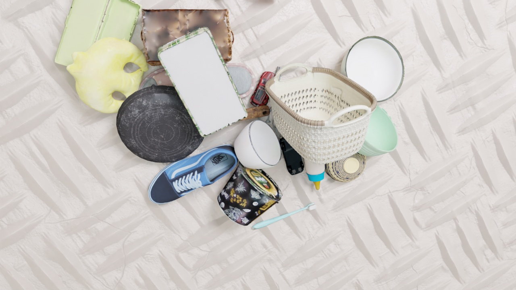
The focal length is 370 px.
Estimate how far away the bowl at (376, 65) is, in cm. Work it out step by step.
Opposite edges: (349, 48), (400, 87)
Physical span across the view ≈ 15.2 cm
Span in the image = √((400 - 349)² + (87 - 48)²) = 64 px
Depth = focal length × physical span / span in the image = 370 × 15.2 / 64 = 87.9 cm
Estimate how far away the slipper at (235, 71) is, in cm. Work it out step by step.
Opposite edges: (146, 76), (254, 85)
Physical span across the view ≈ 24.9 cm
Span in the image = √((254 - 146)² + (85 - 76)²) = 108 px
Depth = focal length × physical span / span in the image = 370 × 24.9 / 108 = 85.3 cm
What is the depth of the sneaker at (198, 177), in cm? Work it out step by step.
Opposite edges: (148, 193), (235, 155)
Physical span across the view ≈ 22.6 cm
Span in the image = √((235 - 148)² + (193 - 155)²) = 95 px
Depth = focal length × physical span / span in the image = 370 × 22.6 / 95 = 88.0 cm
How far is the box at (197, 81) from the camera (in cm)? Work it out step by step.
Opposite edges: (180, 36), (223, 127)
Physical span across the view ≈ 20.7 cm
Span in the image = √((223 - 180)² + (127 - 36)²) = 101 px
Depth = focal length × physical span / span in the image = 370 × 20.7 / 101 = 75.8 cm
